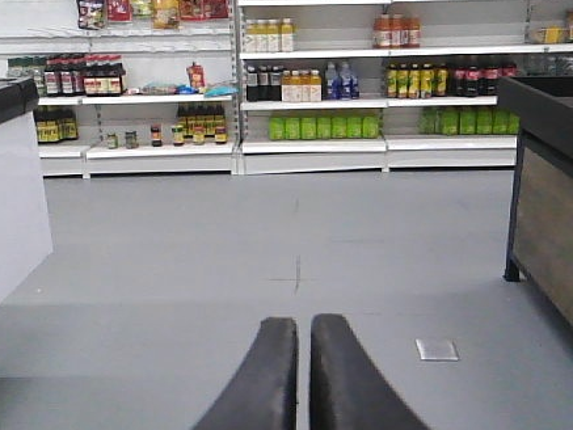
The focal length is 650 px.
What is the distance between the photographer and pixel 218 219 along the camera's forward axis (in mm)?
3182

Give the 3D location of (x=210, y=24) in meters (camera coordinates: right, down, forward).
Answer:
(-0.477, -1.191, 4.035)

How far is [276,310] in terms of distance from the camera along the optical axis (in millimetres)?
2252

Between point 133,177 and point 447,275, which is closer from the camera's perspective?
point 447,275

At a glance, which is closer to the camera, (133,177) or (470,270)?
(470,270)

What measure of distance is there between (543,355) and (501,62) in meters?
2.521

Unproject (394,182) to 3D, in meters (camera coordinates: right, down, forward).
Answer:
(0.613, -0.184, 3.703)

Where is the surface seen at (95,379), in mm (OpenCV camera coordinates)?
(-546, 470, 1878)

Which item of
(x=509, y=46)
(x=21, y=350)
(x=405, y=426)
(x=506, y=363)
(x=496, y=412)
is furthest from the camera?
(x=509, y=46)

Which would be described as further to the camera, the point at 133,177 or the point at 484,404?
the point at 133,177

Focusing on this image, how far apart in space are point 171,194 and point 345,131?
1.173 meters

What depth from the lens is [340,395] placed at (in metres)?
0.089

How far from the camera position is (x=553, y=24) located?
397.8cm

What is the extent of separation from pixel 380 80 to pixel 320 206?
1198mm

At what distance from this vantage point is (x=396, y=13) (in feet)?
13.015

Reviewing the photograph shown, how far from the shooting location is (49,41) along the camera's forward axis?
4.081 meters

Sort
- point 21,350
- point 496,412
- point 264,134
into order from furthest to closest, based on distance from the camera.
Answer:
1. point 264,134
2. point 21,350
3. point 496,412

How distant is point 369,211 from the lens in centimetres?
322.4

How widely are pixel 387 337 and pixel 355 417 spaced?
202.2cm

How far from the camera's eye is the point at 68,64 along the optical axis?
390.9 cm

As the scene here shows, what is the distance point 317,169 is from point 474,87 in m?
1.063

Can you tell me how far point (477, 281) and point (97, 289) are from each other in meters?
1.423

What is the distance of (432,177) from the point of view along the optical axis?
12.371 ft
